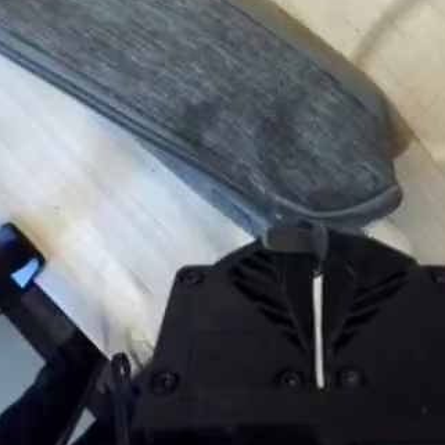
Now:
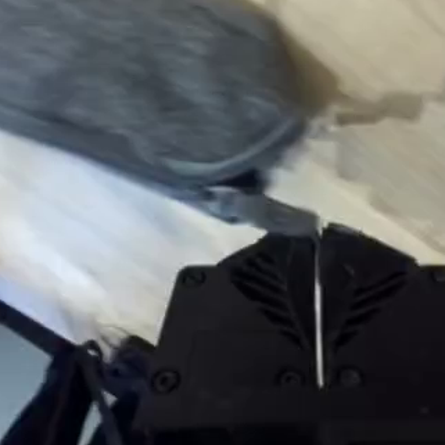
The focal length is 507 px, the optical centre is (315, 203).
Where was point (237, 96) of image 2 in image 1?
[344, 156]
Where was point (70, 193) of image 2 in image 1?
[146, 207]
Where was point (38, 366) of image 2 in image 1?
[27, 365]
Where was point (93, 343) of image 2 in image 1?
[124, 358]
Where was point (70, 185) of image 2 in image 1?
[148, 199]
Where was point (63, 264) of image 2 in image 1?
[116, 271]
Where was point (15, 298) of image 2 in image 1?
[59, 294]
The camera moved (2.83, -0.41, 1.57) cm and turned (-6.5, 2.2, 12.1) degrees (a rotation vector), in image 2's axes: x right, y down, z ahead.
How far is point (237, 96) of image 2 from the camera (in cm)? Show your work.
Same point in image 1: (344, 156)
Lens distortion: small
With the camera's turn undone = (344, 156) rotated by (6.5, -2.2, -12.1) degrees = (308, 95)
Shift in x = 308 - 237 = 71 px
Pixels from centre = 308 - 315 = -7 px
Depth = (focal length * move right - pixels from centre * move ahead) / shift = (507 * 2.83 - (-7) * 1.57) / 71 = (1434.81 - (-10.99)) / 71 = 1445.8 / 71 = 20.4 cm
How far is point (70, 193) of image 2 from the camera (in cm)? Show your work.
Same point in image 1: (146, 207)
Lens distortion: small
With the camera's turn undone = (146, 207) rotated by (6.5, -2.2, -12.1) degrees = (123, 187)
Shift in x = 123 - 70 = 53 px
Pixels from centre = 123 - 315 = -192 px
Depth = (focal length * move right - pixels from centre * move ahead) / shift = (507 * 2.83 - (-192) * 1.57) / 53 = (1434.81 - (-301.44)) / 53 = 1736.25 / 53 = 32.8 cm
